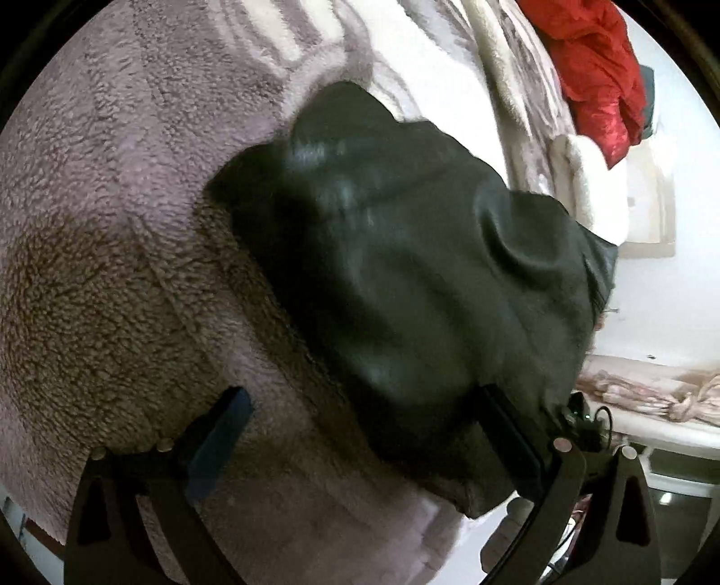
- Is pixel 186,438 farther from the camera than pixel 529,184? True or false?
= False.
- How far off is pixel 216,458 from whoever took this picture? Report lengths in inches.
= 2.8
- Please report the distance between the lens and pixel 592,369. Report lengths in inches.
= 40.0
